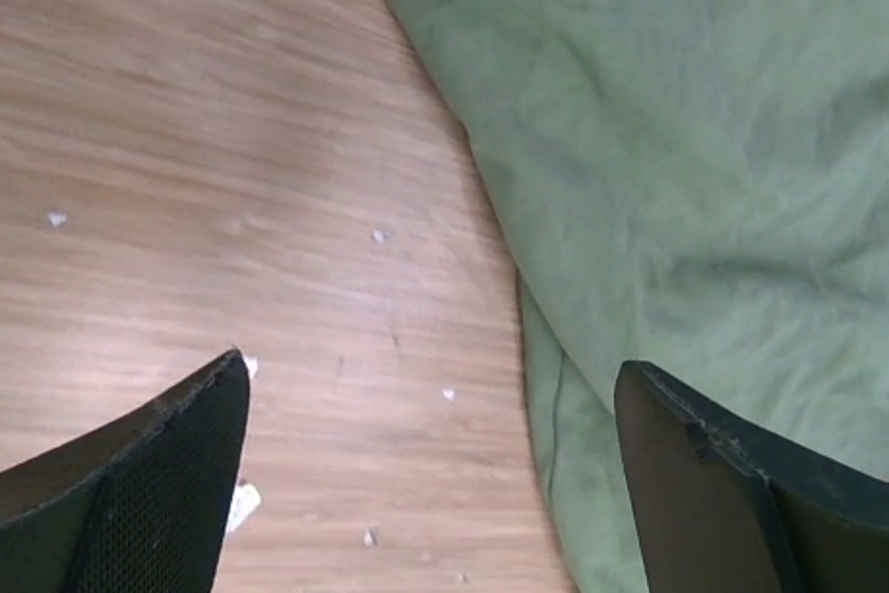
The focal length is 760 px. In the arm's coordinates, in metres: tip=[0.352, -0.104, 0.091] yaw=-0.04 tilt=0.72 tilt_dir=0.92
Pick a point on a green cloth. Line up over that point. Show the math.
Green cloth: pixel (748, 53)
Going straight down, the gripper lands at: (321, 276)
Offset right in the image ≈ 0.148 m
Offset up in the image ≈ 0.059 m
Image right, in the arm's axes = (cos(yaw), sin(yaw)) = (cos(-0.04), sin(-0.04)) = (0.999, -0.040)
Image up, in the arm's axes = (-sin(yaw), cos(yaw)) = (0.040, 0.999)
Move = offset right · image right + offset up · image up = 0.148 · (0.999, -0.040) + 0.059 · (0.040, 0.999) = (0.150, 0.053) m
Target = tip + move = (0.352, -0.104) + (0.150, 0.053) = (0.502, -0.051) m
Distance to move = √(0.150² + 0.053²) = 0.159 m
Lined up to begin with (within 0.02 m)? 0.159 ≥ 0.02, so no
